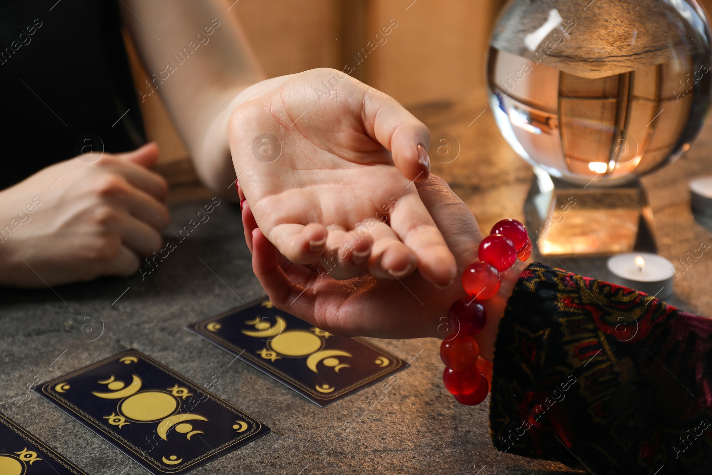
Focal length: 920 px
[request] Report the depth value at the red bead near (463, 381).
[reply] 37.7 cm
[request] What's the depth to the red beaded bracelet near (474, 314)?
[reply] 37.5 cm
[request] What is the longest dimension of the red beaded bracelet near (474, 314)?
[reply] 7.7 cm
